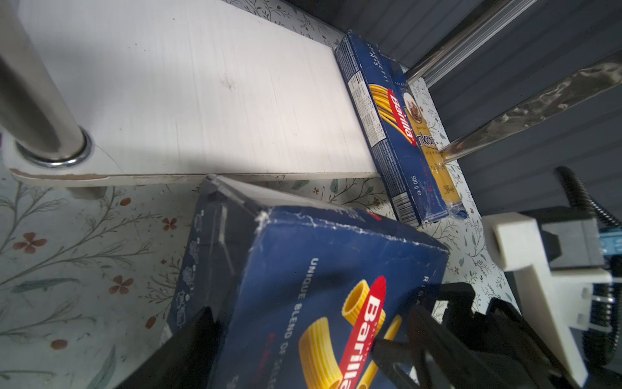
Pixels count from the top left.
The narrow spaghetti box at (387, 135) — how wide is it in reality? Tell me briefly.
It's about 2.5 in across.
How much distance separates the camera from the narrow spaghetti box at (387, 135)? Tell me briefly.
Around 11.0 in.
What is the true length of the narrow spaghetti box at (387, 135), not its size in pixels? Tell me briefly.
10.4 in, roughly.
